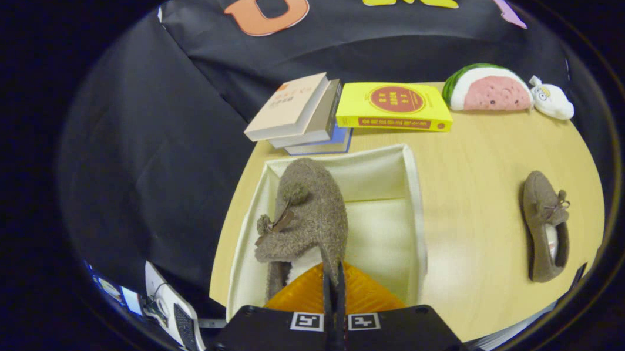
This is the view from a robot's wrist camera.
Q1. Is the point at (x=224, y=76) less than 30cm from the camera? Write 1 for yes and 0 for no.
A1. 0

